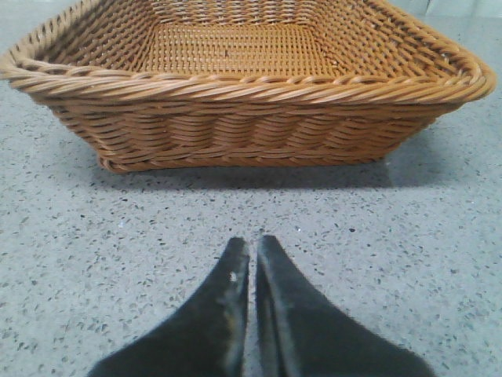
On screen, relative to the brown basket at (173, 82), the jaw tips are lower.
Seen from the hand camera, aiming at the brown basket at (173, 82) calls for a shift up.
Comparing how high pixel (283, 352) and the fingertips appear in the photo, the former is lower.
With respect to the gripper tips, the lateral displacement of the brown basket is 31 mm to the left.
